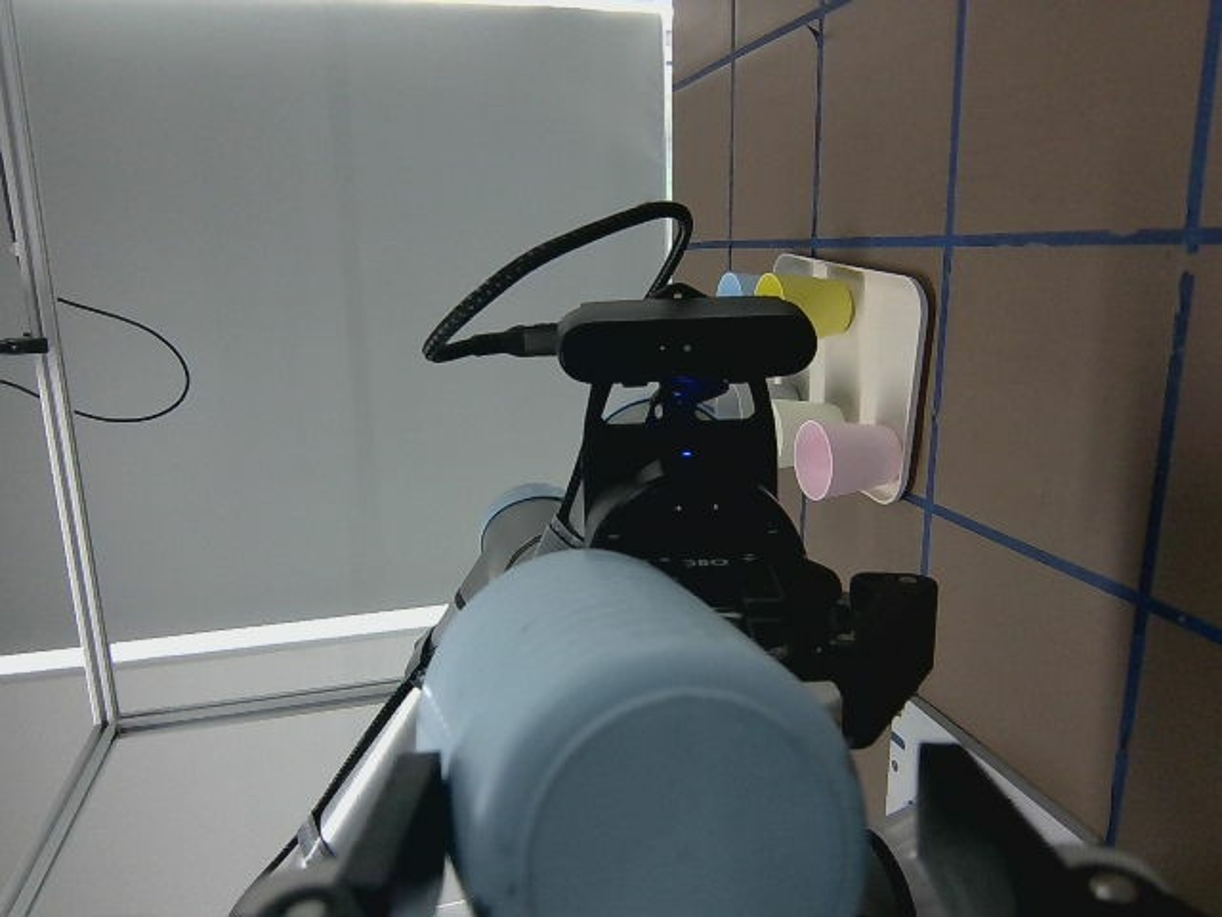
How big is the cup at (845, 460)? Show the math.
Actual size: about 10.2 cm
Edge pixels: (795, 460), (902, 460)
Size in pixels = 902 - 795 = 107 px
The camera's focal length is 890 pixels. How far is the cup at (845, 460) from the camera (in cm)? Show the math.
Distance = focal length * actual size / size in pixels = 890 * 10.2 / 107 = 84.8 cm
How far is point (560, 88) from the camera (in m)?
2.21
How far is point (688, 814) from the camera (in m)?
0.14
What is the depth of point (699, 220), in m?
1.32
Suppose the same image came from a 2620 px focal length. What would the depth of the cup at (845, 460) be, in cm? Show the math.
Distance = focal length * actual size / size in pixels = 2620 * 10.2 / 107 = 249.8 cm
